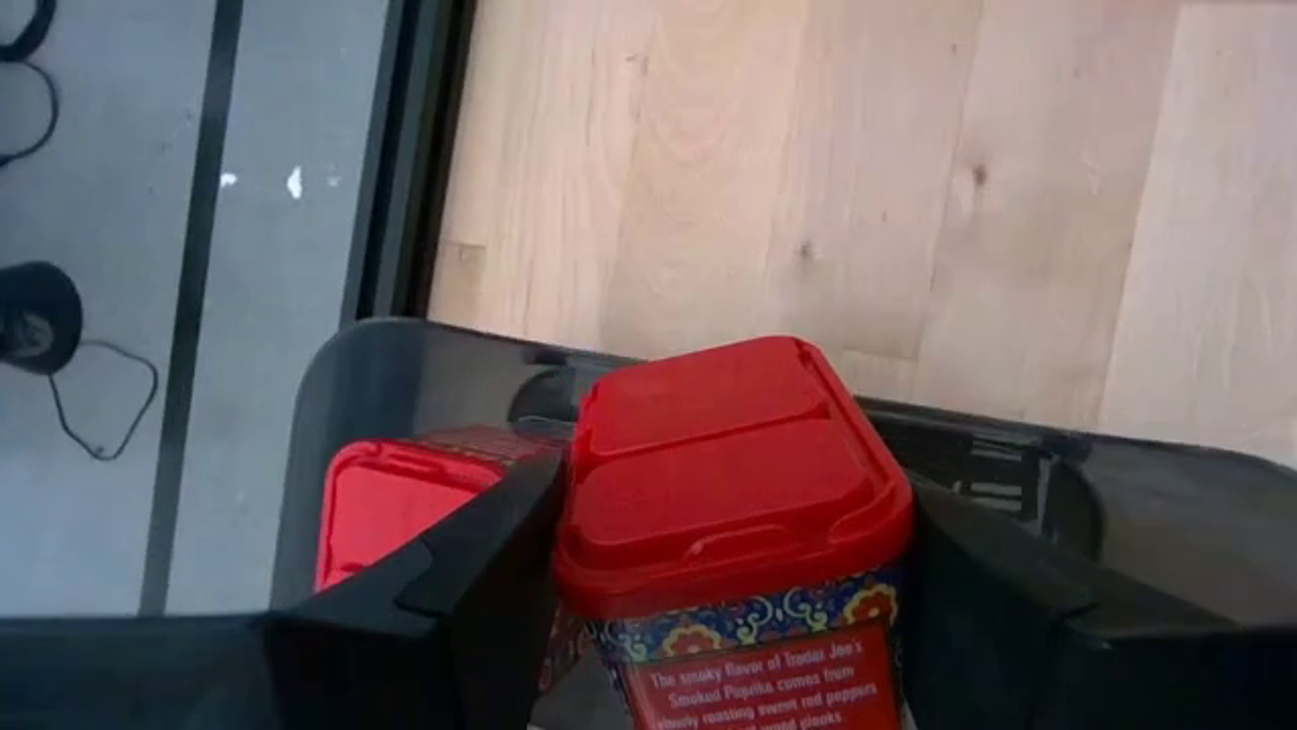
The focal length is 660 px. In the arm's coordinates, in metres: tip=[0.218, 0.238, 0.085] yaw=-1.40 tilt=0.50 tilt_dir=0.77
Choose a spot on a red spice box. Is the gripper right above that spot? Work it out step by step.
Red spice box: pixel (724, 497)
Spot straight below the gripper: (714, 486)
Error right in the image ≈ 0.006 m
Error up in the image ≈ 0.002 m
Image right, in the arm's axes = (cos(yaw), sin(yaw)) = (cos(-1.40), sin(-1.40)) = (0.170, -0.985)
Image up, in the arm's axes = (-sin(yaw), cos(yaw)) = (0.985, 0.170)
Move = error right × image right + error up × image up = 0.006 × (0.170, -0.985) + 0.002 × (0.985, 0.170) = (0.003, -0.006) m
New position = tip + move = (0.218, 0.238) + (0.003, -0.006) = (0.221, 0.232) m
Distance to move = √(0.003² + (-0.006)²) = 0.007 m
Lined up (within 0.02 m)? 0.007 < 0.02, so yes
